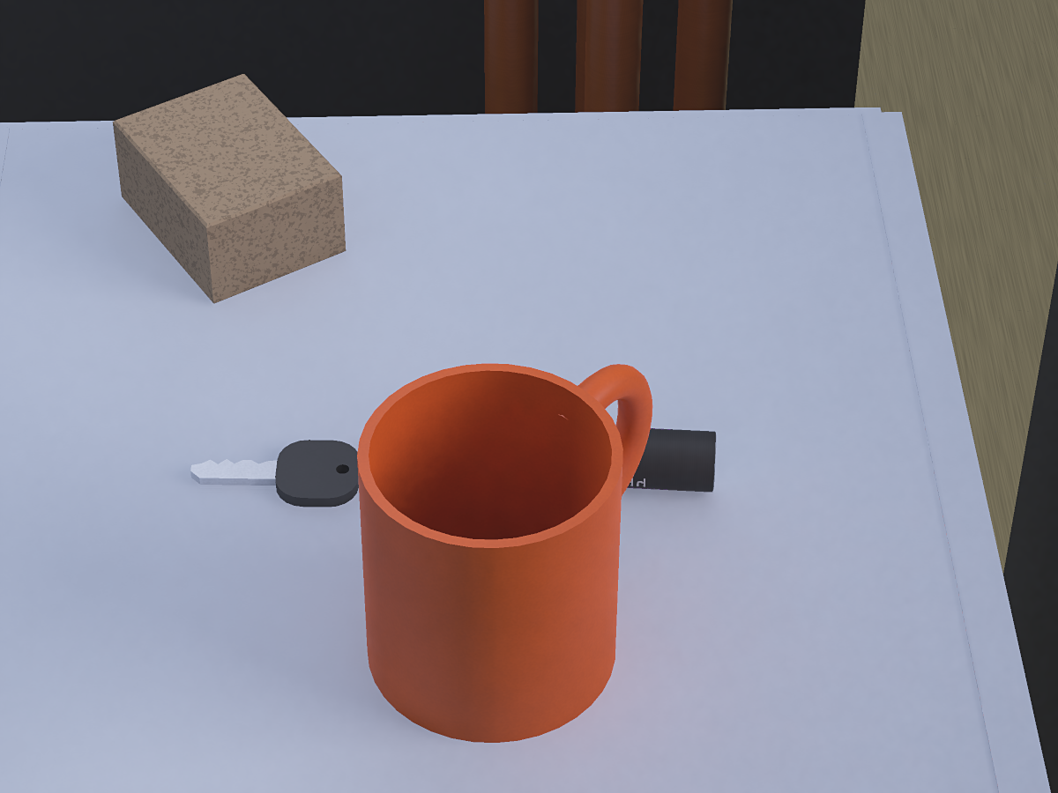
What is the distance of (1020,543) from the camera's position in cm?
184.6

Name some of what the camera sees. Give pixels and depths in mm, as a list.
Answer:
- key (294, 473): 839 mm

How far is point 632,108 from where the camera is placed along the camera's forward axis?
1.35m

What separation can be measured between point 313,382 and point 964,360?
178.5 cm

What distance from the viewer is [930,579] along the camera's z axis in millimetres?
814

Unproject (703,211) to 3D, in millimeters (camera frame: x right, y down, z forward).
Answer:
(58, -62, 938)

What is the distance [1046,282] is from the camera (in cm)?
267.8

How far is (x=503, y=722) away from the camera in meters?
0.76

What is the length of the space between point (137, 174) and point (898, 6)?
2.19m

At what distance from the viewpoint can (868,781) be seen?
75.8 cm

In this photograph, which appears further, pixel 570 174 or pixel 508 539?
pixel 570 174

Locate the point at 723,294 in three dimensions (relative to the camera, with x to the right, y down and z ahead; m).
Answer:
(0.063, -0.033, 0.906)

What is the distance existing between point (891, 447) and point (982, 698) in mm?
103

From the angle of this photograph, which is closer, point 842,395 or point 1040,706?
point 842,395

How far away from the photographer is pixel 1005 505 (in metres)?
2.46

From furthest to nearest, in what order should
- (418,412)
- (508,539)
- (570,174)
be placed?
(570,174) → (418,412) → (508,539)

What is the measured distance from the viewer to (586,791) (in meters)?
0.76

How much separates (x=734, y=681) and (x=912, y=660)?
0.168 ft
